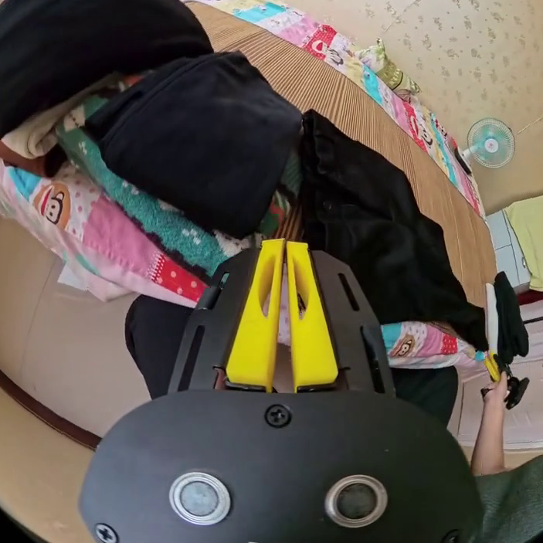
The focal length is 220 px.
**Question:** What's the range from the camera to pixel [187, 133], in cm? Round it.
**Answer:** Around 19 cm

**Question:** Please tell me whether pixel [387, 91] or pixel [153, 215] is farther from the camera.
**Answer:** Pixel [387, 91]

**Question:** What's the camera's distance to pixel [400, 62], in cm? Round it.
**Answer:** Around 90 cm

